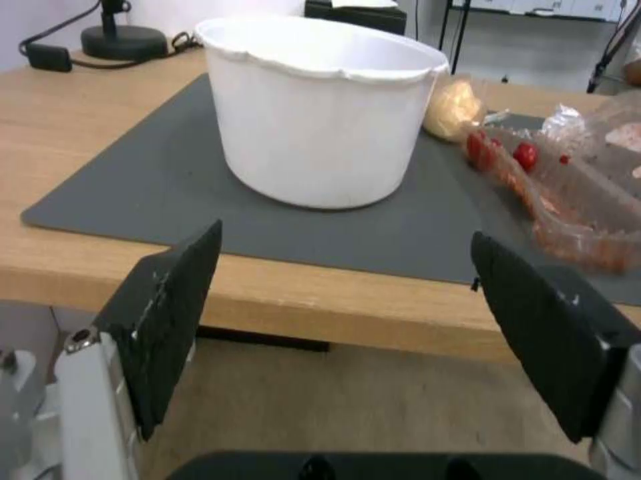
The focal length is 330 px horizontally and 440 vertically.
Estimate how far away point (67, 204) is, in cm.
25.3
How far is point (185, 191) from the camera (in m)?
0.282
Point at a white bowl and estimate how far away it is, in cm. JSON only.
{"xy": [321, 101], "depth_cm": 22.5}
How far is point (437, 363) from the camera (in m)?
1.212
